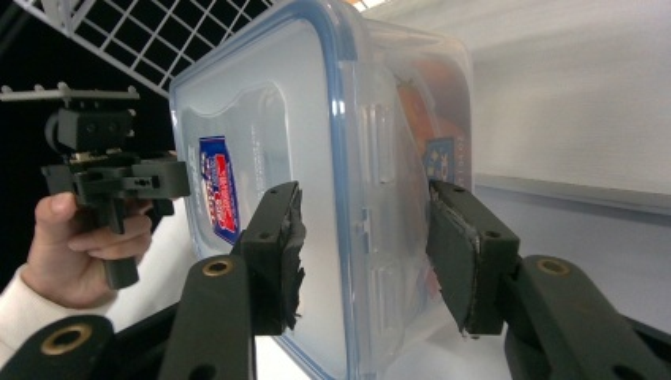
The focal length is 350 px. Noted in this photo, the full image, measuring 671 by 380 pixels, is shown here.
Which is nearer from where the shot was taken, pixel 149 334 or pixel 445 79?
pixel 149 334

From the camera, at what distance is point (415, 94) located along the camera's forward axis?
9.9cm

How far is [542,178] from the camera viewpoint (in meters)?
0.14

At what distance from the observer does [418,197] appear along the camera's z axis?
0.321 ft

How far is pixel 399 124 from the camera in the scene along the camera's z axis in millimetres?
87

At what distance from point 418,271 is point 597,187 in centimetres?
7.4

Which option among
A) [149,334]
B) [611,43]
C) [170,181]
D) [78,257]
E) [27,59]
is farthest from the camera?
[27,59]

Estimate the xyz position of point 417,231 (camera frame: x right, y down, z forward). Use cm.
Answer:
(2.4, 1.2, 10.0)

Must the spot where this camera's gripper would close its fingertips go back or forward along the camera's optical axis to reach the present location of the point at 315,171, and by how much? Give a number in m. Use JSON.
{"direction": "back", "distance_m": 0.020}

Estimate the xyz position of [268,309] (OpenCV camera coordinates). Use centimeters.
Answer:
(-1.4, 2.5, 7.3)

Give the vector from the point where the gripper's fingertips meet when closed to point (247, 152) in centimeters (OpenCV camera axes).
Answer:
(-5.0, -2.4, 5.2)

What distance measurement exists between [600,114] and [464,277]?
0.10 meters

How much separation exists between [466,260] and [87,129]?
0.30m

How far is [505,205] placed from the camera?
0.15 m

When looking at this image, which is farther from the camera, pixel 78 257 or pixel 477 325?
pixel 78 257

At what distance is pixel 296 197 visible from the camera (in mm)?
97

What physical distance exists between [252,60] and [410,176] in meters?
0.08

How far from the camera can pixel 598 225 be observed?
0.416 feet

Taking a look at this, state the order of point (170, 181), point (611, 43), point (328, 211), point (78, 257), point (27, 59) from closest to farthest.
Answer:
point (328, 211)
point (611, 43)
point (170, 181)
point (78, 257)
point (27, 59)

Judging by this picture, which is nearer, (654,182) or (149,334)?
(149,334)

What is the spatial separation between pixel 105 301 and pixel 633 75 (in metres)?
0.41

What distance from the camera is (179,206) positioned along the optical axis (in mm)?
475

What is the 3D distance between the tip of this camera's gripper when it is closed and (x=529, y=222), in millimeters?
80

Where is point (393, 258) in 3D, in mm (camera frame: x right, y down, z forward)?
(16, 19, 93)

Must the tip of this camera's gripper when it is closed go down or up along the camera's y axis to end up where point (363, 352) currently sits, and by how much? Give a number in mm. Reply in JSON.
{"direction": "down", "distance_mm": 36}

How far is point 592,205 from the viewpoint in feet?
0.43

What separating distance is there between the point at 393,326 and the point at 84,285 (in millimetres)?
315
